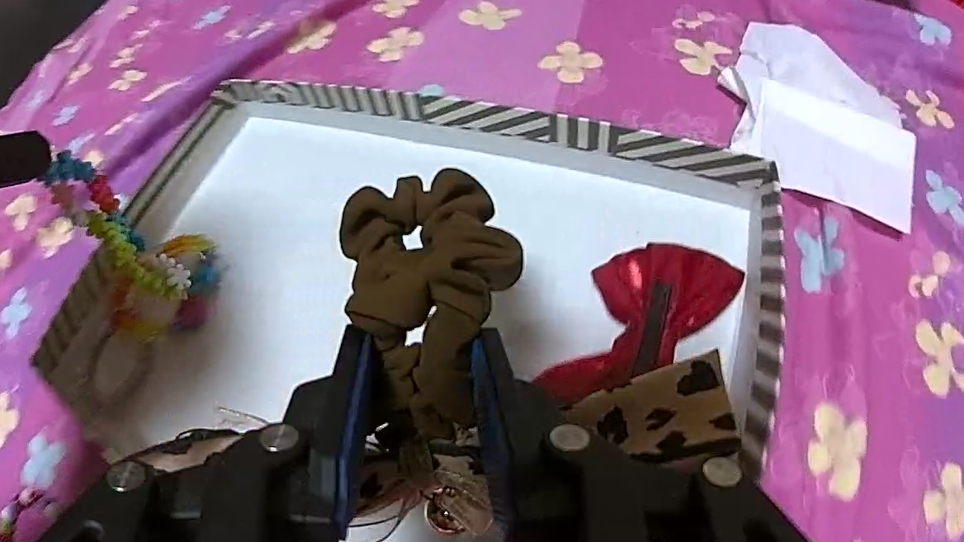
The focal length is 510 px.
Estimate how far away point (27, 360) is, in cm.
26.7
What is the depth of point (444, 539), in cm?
16.5
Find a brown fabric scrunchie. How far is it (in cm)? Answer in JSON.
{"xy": [439, 285], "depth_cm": 11.6}
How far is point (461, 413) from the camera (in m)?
0.110
